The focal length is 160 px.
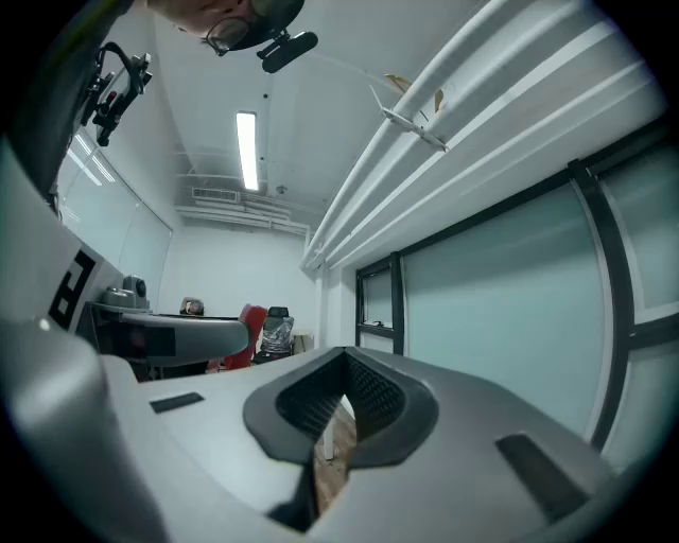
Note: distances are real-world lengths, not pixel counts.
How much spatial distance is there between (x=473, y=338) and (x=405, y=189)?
119.8 cm

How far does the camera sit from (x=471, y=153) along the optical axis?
66.1 centimetres

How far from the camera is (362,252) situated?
1.905 m

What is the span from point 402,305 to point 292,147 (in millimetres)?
2506

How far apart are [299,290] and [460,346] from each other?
2.811 m

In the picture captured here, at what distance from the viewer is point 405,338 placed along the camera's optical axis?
152.0cm

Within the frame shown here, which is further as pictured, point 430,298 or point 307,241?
point 307,241

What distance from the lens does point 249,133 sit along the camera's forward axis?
1.223 meters

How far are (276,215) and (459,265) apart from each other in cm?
300.2

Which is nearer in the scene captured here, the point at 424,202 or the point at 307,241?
the point at 424,202

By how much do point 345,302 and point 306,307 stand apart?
1.106 m

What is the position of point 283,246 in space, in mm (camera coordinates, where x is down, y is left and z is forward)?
(-499, 1236, 3223)

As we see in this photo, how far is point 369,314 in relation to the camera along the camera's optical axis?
2.283m

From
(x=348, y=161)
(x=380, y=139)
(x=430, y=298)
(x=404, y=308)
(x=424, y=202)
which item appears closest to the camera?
(x=380, y=139)

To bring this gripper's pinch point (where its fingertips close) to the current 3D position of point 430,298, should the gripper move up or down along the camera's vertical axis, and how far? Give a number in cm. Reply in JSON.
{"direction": "down", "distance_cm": 20.0}

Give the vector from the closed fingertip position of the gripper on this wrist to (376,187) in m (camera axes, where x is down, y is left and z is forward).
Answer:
(-0.652, -0.244, 0.962)

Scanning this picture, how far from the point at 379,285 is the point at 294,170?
2235mm

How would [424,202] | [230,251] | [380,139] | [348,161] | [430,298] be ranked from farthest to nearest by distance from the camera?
[230,251] → [348,161] → [430,298] → [424,202] → [380,139]

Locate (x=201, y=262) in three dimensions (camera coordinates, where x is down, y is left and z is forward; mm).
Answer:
(-153, 2729, 2502)

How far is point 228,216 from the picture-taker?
8.502 feet

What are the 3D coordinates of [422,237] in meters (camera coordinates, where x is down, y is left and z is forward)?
(-0.302, -0.719, 1.349)

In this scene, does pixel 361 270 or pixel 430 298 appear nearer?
pixel 430 298

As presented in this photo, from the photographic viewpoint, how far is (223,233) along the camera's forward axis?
2782mm

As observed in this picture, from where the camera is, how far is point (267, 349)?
218.5cm

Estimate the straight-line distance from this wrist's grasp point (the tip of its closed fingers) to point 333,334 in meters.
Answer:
2.616

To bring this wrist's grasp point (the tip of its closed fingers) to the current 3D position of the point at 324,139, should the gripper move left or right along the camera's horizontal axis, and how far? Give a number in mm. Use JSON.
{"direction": "left", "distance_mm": 243}

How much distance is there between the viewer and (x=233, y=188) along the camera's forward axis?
2599mm
